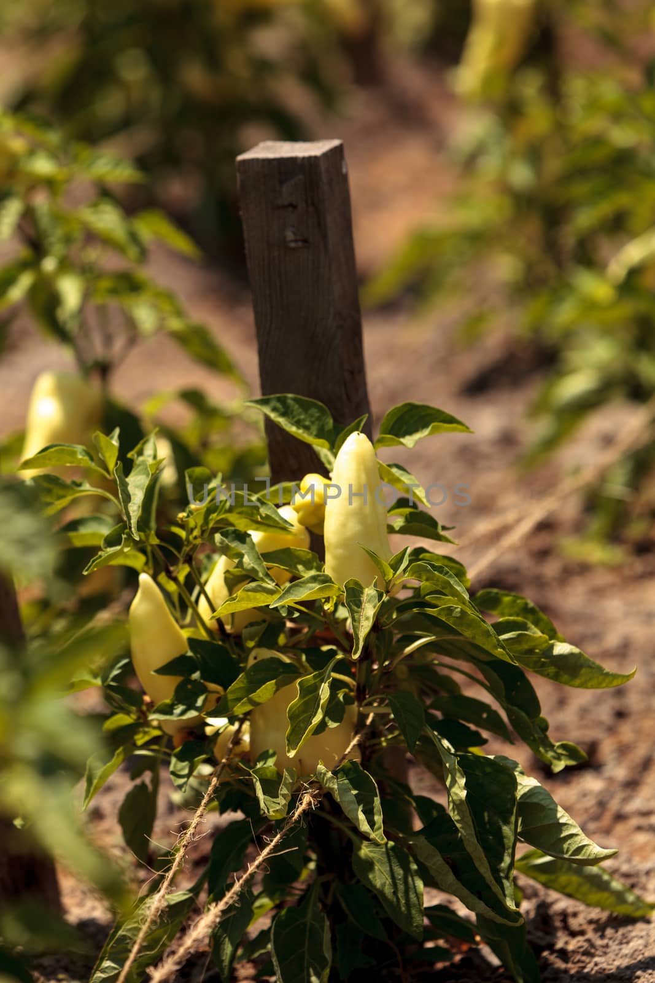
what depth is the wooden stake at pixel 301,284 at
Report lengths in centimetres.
93.3 centimetres
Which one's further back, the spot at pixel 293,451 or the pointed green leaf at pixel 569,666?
the spot at pixel 293,451
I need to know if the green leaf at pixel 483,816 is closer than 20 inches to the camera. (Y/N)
N
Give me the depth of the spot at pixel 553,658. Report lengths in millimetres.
828 millimetres
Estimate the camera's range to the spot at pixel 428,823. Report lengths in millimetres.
845 millimetres
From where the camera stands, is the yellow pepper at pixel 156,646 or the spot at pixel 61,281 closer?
the yellow pepper at pixel 156,646
